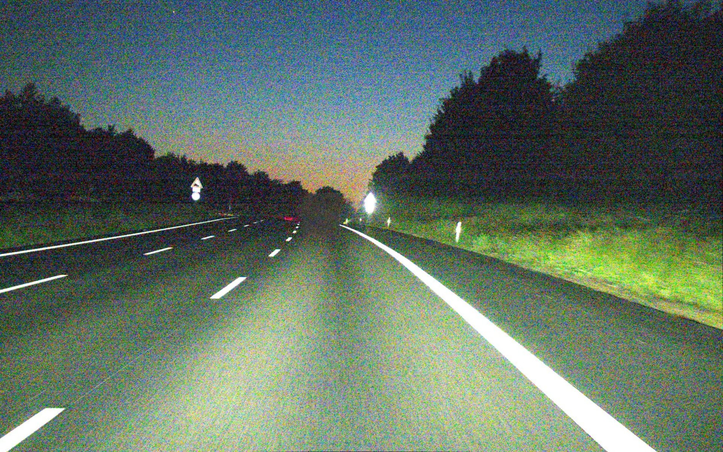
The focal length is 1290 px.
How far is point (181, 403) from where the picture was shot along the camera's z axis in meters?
9.95

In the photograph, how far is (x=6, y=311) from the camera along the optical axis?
1777 cm

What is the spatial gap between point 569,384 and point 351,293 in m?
11.1

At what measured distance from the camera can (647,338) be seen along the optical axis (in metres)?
15.1

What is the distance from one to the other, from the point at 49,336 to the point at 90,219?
4534cm

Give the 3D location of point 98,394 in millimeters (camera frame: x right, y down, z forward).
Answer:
(-2096, 1387, 10394)

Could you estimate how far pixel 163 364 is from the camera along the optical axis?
12255 mm

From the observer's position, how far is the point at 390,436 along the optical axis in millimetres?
8606

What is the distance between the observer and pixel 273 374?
11651mm

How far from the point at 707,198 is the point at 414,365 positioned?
18.7m

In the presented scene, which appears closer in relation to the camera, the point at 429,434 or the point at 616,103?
the point at 429,434

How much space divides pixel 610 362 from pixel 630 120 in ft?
111

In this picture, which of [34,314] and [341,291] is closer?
[34,314]

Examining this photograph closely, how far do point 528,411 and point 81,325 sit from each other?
7.99 metres

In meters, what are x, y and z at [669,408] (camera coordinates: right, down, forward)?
(2.38, 1.42, 9.88)

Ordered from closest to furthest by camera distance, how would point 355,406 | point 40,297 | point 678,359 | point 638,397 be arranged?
point 355,406 → point 638,397 → point 678,359 → point 40,297

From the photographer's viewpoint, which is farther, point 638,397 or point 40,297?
point 40,297

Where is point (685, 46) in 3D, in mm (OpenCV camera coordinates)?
(11747, -6273, 46477)

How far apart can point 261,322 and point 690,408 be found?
7.84 metres

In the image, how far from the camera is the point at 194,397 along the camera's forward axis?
33.8 ft

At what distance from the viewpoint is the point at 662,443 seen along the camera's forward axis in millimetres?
7930

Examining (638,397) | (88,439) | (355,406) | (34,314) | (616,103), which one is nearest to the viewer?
(88,439)

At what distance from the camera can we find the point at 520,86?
77.2 meters
